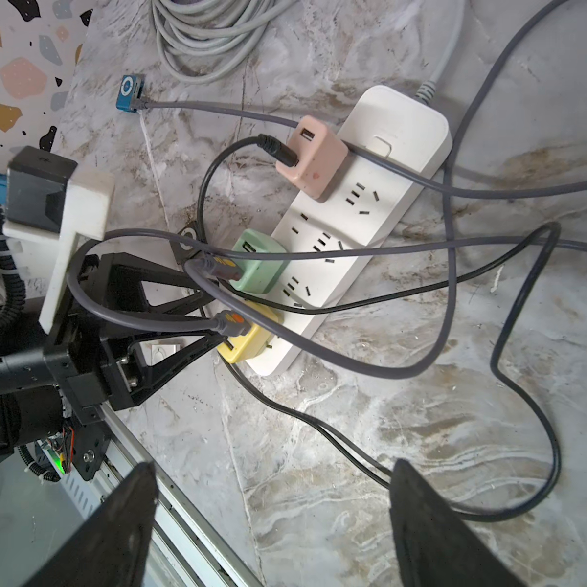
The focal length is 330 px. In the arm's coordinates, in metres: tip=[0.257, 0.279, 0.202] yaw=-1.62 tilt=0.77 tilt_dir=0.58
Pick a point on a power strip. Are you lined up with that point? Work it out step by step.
Power strip: pixel (395, 132)
Spot straight below the gripper: (391, 393)
Gap right in the picture ≈ 0.016 m
Gap up in the picture ≈ 0.174 m
Picture right, in the arm's axes = (cos(yaw), sin(yaw)) = (cos(-1.62), sin(-1.62)) = (-0.049, -0.999)
Picture up, in the arm's axes = (-sin(yaw), cos(yaw)) = (0.999, -0.049)
Move = gap right × picture right + gap up × picture up = 0.016 × (-0.049, -0.999) + 0.174 × (0.999, -0.049) = (0.173, -0.025) m
New position = tip + move = (0.257, 0.279) + (0.173, -0.025) = (0.430, 0.254) m
Distance to move = √(0.173² + (-0.025)²) = 0.175 m
Lined up (within 0.02 m)? 0.175 ≥ 0.02, so no
